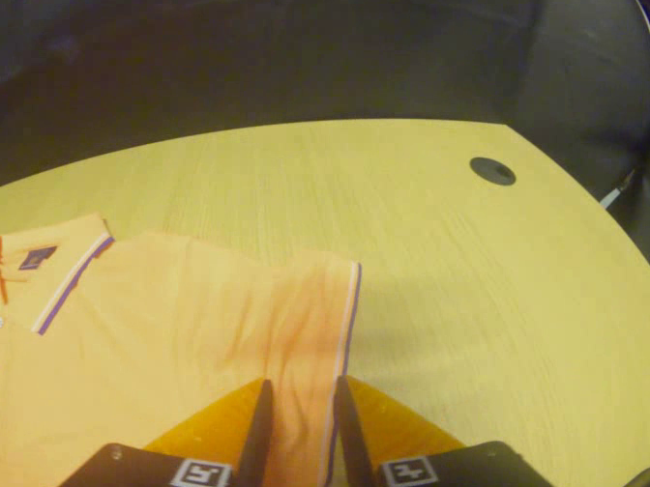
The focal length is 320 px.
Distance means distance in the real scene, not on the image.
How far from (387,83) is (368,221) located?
0.25m

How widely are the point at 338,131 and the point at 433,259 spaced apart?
0.23 m

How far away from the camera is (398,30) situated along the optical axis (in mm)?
285

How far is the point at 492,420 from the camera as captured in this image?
0.387 feet

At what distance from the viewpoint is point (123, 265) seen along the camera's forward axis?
199 millimetres

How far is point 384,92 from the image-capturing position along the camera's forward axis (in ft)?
1.19

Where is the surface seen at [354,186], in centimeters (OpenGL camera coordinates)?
(2.6, 5.7, -26.9)

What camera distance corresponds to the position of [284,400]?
0.440ft

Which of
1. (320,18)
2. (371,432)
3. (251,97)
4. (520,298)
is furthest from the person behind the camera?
(251,97)

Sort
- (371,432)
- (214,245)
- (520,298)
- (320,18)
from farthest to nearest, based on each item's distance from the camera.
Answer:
(320,18)
(214,245)
(520,298)
(371,432)

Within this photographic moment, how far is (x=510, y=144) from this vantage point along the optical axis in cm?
35.3

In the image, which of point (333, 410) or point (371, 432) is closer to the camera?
point (371, 432)

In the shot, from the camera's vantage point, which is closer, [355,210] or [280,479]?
[280,479]

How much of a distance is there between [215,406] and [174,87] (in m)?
0.38

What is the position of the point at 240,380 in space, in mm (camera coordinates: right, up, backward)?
(-43, -81, -142)

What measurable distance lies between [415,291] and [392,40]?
0.34 metres

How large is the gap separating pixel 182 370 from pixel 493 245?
0.23 m

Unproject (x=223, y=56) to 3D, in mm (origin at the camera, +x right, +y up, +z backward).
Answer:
(-112, 248, -284)

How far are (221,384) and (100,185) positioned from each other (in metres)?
0.31

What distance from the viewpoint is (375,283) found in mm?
189

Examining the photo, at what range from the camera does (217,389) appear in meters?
0.14

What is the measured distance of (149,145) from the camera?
357 mm
